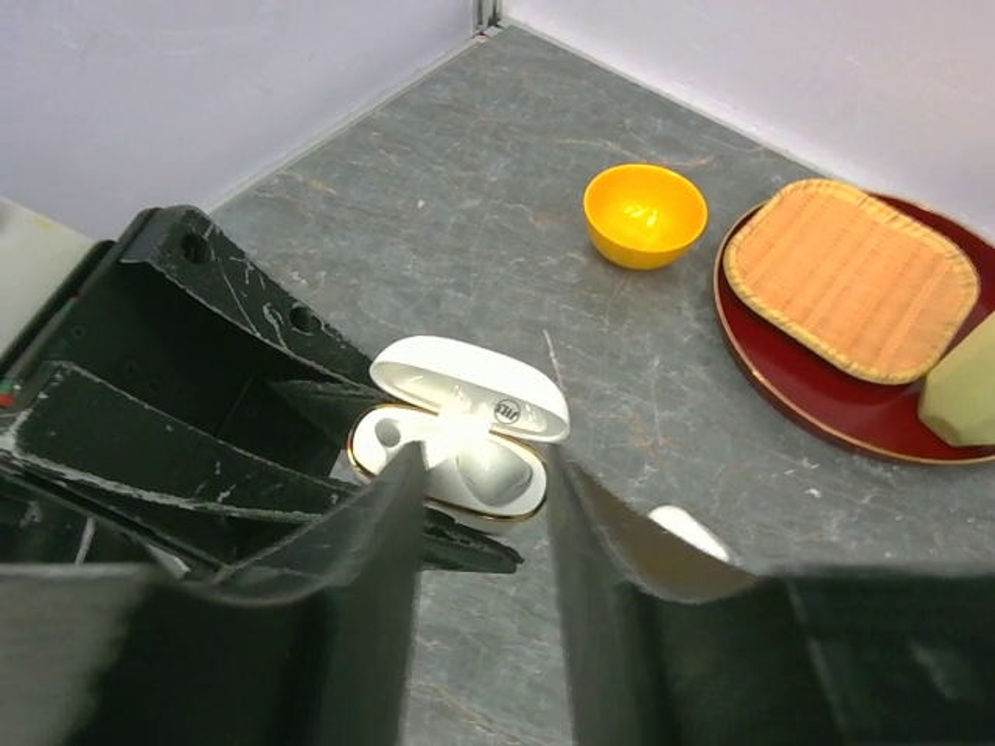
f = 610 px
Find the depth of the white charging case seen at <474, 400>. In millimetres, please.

about 161 mm

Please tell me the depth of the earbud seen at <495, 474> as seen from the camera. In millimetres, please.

about 154 mm

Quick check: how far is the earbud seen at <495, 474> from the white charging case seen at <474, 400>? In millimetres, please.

about 21 mm

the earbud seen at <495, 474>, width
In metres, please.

about 0.02 m

